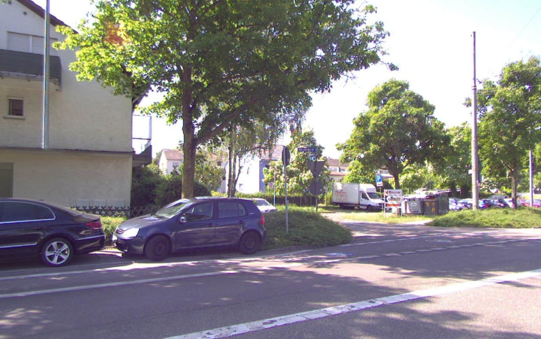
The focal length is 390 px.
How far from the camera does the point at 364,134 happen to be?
29.4m

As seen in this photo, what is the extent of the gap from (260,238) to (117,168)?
10079mm

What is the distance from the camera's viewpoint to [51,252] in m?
7.90

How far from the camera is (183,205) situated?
9.60 metres

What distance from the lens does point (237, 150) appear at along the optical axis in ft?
68.5

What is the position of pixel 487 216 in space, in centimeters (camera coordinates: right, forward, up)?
(1154, 2142, -241)

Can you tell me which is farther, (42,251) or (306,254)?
(306,254)

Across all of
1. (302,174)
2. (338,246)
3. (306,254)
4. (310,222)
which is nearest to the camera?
(306,254)

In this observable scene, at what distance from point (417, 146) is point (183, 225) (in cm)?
2541

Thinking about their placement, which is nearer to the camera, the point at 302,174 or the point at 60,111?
the point at 60,111

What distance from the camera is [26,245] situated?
7606mm

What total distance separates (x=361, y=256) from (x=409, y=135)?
22869 millimetres

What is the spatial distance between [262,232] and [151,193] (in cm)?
927

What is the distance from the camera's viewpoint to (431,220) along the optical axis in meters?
22.2

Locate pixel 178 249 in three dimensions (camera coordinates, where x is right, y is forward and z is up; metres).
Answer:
(-2.45, 10.07, -2.06)

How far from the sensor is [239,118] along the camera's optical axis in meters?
14.6

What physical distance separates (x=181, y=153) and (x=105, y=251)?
14.6ft

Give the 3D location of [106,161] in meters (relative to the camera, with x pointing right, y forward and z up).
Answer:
(-7.67, 17.51, 0.37)

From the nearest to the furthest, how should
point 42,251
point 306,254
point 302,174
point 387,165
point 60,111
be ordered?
point 42,251, point 306,254, point 60,111, point 387,165, point 302,174

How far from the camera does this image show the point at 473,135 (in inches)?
971

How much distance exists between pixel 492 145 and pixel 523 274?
1851 cm

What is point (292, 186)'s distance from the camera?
42.9m

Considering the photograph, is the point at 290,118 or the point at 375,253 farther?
the point at 290,118
